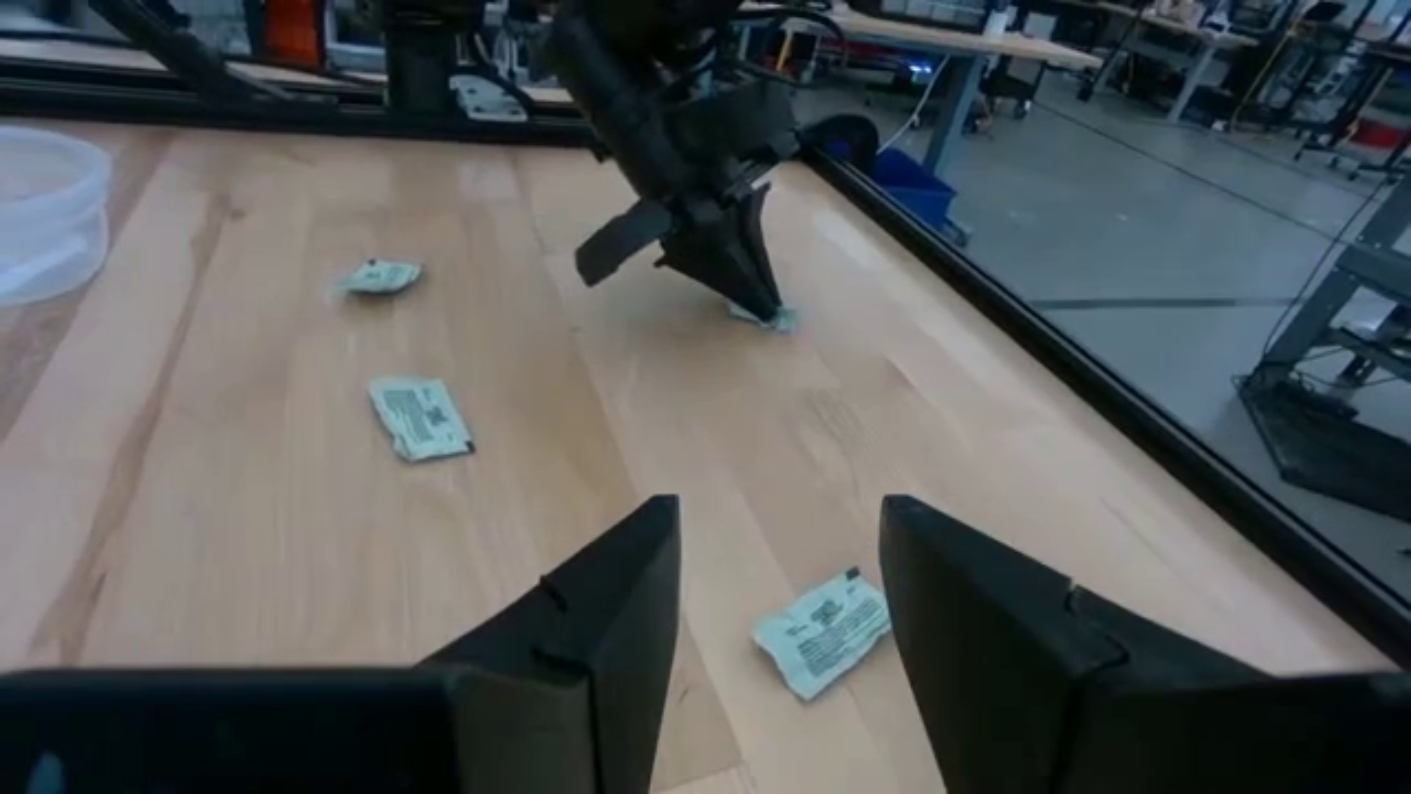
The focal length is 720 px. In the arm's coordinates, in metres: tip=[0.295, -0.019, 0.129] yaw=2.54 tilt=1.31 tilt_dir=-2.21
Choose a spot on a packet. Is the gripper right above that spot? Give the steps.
Packet: at (774, 318)
Going straight down, the gripper lands: below the image
Gap right in the image ≈ 0.052 m
Gap up in the image ≈ 0.322 m
Image right, in the arm's axes = (cos(yaw), sin(yaw)) = (cos(2.54), sin(2.54)) = (-0.824, 0.566)
Image up, in the arm's axes = (-sin(yaw), cos(yaw)) = (-0.566, -0.824)
Move = gap right × image right + gap up × image up = 0.052 × (-0.824, 0.566) + 0.322 × (-0.566, -0.824) = (-0.225, -0.236) m
New position = tip + move = (0.295, -0.019) + (-0.225, -0.236) = (0.070, -0.255) m
Distance to move = √((-0.225)² + (-0.236)²) = 0.326 m
Lined up (within 0.02 m)? 0.326 ≥ 0.02, so no
